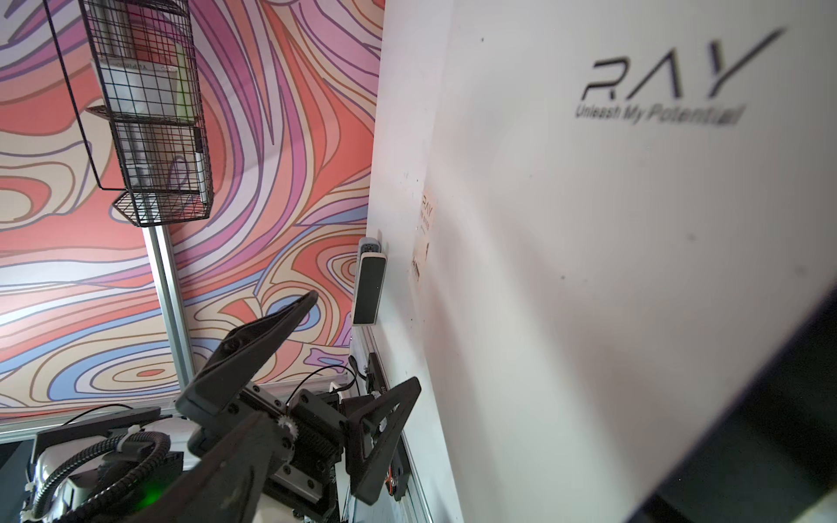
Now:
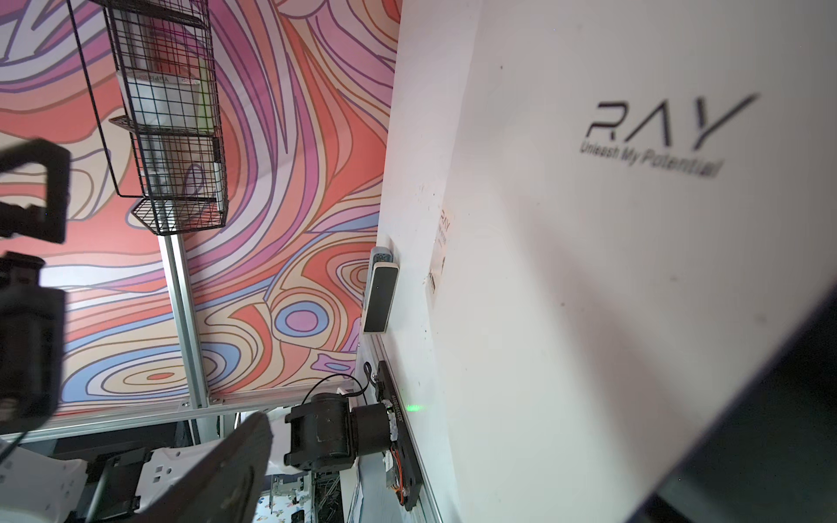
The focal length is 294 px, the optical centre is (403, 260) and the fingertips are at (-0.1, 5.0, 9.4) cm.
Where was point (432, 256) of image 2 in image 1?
[415, 243]
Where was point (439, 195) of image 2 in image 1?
[422, 180]
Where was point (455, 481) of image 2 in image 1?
[450, 475]
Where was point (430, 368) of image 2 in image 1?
[418, 357]
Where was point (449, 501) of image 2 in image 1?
[436, 491]
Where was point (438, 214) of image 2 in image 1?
[420, 200]
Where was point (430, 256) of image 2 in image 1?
[413, 244]
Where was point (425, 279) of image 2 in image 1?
[409, 267]
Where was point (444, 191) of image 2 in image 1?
[426, 175]
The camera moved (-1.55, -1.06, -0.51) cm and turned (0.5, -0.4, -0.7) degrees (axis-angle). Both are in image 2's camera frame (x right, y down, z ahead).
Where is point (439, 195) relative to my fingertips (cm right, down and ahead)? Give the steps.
Same point in image 1: (422, 180)
Lens distortion: small
Corrected for the turn = (422, 180) rotated by (-0.5, 0.4, 0.7) degrees = (425, 183)
Shift in x = 425 − 439 = -14 px
Pixels from centre = 425 − 403 = 22 px
Depth = (focal length × move right − pixels from centre × move ahead) ÷ shift = (294 × (-1.55) − 22 × (-0.51)) ÷ (-14) = (-455.7 − (-11.22)) ÷ (-14) = -444.48 ÷ (-14) = 31.7 cm
Right of the camera ≈ 3.9 cm
Down from the camera ≈ -6.6 cm
Offset = (right, down, depth) − fingertips = (3.9, -6.6, 31.7) − (-0.1, 5.0, 9.4) = (4.0, -11.6, 22.3) cm
Between the fingers? no
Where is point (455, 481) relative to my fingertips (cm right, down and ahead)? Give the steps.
Same point in image 1: (450, 475)
Lens distortion: small
Corrected for the turn = (450, 475) rotated by (-0.5, 0.4, 0.7) degrees = (450, 480)
Shift in x = 450 − 455 = -5 px, too small to triangulate
Depth ≈ 28.0 cm
Right of the camera ≈ 5.0 cm
Down from the camera ≈ 19.8 cm
Offset = (right, down, depth) − fingertips = (5.0, 19.8, 28.0) − (-0.1, 5.0, 9.4) = (5.1, 14.8, 18.6) cm
Between the fingers? no
